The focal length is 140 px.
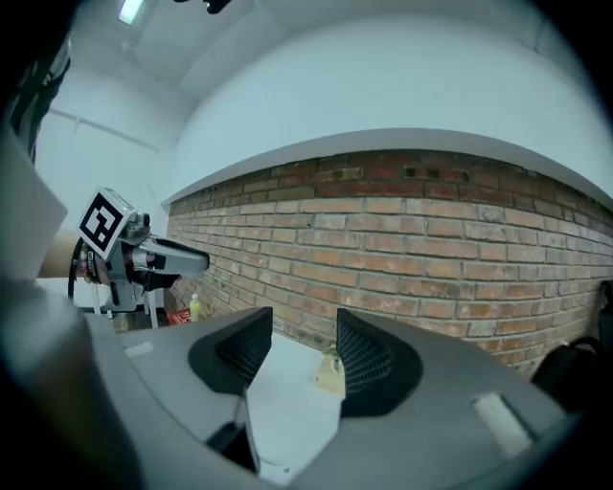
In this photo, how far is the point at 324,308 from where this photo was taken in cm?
45.3

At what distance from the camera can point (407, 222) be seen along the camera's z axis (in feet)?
1.225

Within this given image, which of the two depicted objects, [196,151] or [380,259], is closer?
[380,259]

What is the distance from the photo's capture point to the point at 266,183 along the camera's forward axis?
63.5 cm

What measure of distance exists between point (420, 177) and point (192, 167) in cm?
128.4

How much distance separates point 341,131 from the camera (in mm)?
342

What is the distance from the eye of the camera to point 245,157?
20.06 inches

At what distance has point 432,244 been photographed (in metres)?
0.335

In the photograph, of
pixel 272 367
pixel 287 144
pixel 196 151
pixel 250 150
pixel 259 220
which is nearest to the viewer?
pixel 272 367

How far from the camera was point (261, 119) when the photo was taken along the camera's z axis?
503 millimetres

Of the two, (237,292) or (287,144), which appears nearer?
(287,144)

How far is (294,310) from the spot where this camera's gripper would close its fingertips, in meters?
0.447

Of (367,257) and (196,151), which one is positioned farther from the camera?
(196,151)

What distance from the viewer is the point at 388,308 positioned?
36.7cm

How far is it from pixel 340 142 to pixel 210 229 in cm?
87.5

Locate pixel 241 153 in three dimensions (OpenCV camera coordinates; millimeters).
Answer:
(-271, -363, 526)

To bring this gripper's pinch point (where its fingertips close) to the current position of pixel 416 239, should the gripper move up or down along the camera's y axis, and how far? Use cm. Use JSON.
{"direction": "up", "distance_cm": 5.3}

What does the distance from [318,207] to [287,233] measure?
0.154 meters

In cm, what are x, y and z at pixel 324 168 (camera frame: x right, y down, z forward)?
(6.8, -26.8, 51.1)

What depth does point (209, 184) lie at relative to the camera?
781 millimetres

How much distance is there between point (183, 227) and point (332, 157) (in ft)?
4.482

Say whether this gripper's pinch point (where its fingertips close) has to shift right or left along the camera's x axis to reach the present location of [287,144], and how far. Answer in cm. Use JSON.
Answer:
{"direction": "left", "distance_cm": 5.3}

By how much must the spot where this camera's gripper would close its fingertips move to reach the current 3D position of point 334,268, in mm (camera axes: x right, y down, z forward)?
(99, 40, 352)

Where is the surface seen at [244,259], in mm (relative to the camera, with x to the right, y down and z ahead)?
(-289, 95, 645)

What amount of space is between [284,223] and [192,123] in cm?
190.7

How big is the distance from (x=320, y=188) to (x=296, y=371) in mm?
601

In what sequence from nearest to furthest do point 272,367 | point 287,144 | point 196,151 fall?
point 272,367, point 287,144, point 196,151
